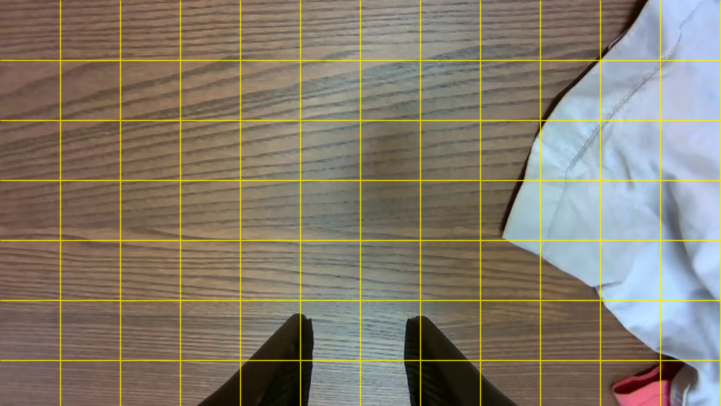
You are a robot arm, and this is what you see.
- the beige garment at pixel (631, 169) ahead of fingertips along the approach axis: 131 mm.
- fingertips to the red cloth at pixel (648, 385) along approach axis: 113 mm.
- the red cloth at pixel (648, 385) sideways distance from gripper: Right: 209 mm.
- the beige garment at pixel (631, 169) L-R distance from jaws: Right: 161 mm.
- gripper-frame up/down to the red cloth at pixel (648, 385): Down: 158 mm.
